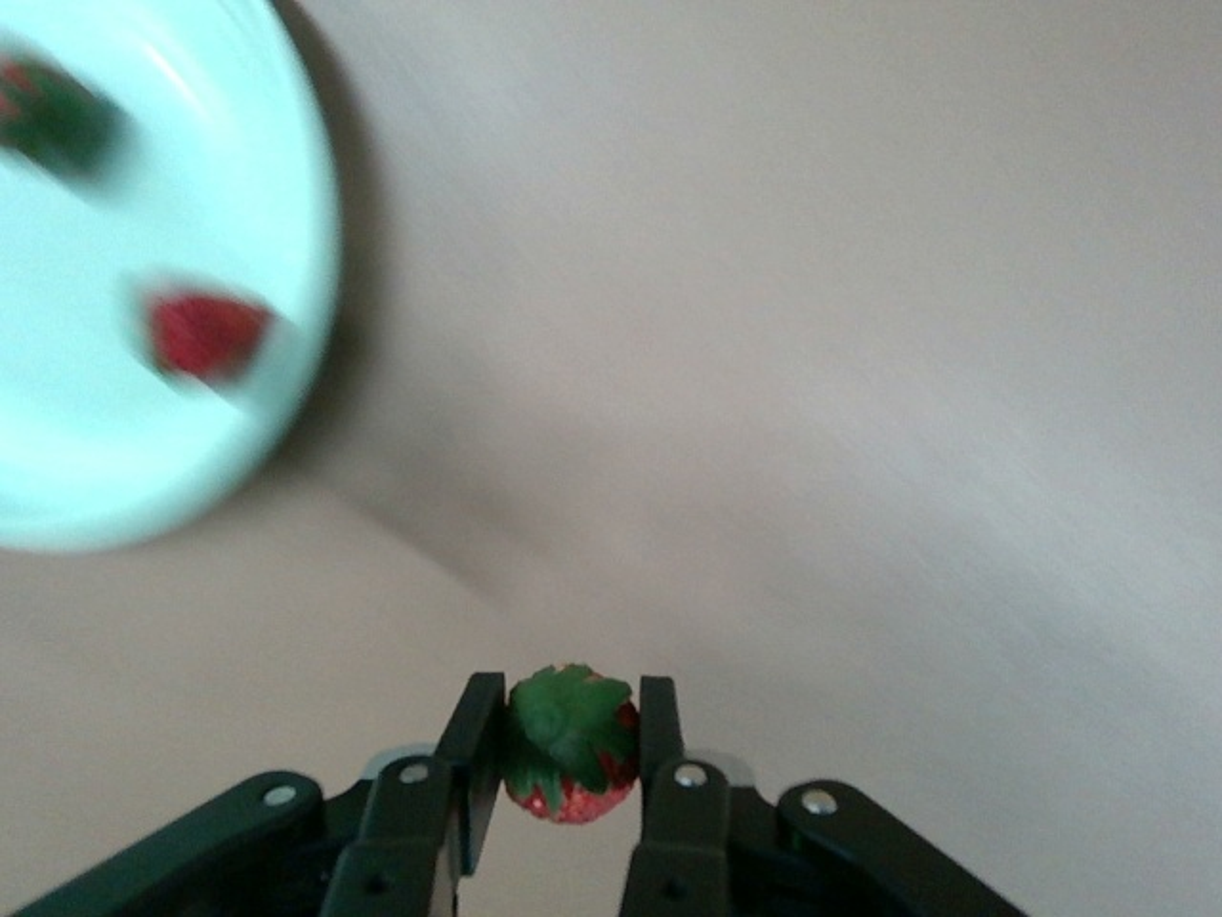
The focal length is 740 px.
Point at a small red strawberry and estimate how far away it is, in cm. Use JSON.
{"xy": [566, 751], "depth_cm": 13.5}
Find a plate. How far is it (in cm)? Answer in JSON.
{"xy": [201, 182], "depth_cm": 21.8}
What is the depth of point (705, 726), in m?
0.248
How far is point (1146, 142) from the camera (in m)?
0.204
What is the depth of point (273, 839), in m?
0.102
